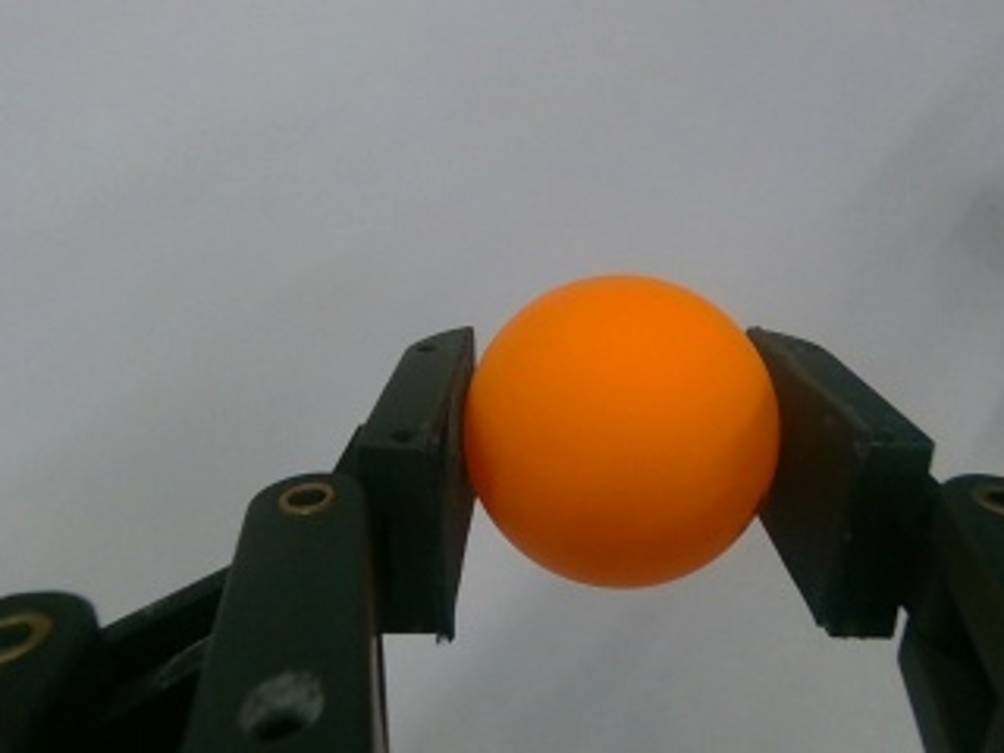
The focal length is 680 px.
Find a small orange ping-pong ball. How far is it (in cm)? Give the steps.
Position in the image: (619, 400)
Opposite edges: (465, 431), (776, 431)
Size in the image = 776 - 465 = 311 px
Actual size ≈ 4.0 cm
Depth = focal length * actual size / size in the image = 680 * 4.0 / 311 = 8.7 cm
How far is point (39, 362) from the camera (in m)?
0.205
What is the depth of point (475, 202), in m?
0.254
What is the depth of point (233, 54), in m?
0.259
